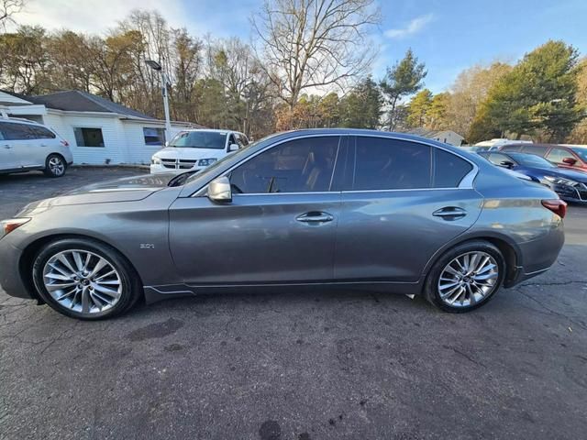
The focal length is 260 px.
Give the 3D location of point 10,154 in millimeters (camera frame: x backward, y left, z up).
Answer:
(-7703, 8365, 1939)

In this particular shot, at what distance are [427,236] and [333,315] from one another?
1.09m

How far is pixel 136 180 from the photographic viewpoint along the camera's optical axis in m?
2.79

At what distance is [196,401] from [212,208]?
1.28 meters

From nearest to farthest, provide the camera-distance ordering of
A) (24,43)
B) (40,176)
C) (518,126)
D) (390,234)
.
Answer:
(390,234) → (40,176) → (24,43) → (518,126)

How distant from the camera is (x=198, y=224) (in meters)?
2.05

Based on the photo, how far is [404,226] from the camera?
2.17m

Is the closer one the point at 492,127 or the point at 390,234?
the point at 390,234

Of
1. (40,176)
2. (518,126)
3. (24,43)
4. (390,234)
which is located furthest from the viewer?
(518,126)

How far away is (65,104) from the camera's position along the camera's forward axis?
46.2ft

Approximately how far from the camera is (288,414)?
1.51 m

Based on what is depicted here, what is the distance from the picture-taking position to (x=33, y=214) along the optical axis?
2.10 m

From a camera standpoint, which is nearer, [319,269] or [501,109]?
[319,269]

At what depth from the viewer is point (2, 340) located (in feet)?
6.57

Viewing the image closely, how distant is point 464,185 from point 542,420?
1.67 m

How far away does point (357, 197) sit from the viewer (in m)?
2.14

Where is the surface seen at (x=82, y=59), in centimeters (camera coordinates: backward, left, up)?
(-2602, 2111, 1607)

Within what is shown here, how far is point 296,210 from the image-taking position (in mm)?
2076

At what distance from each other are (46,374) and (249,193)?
182cm

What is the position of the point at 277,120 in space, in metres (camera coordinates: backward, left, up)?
(-23.92, 1.47, 9.14)

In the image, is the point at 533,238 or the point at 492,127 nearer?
the point at 533,238

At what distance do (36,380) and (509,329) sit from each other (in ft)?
11.9

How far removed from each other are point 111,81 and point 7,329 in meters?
35.4
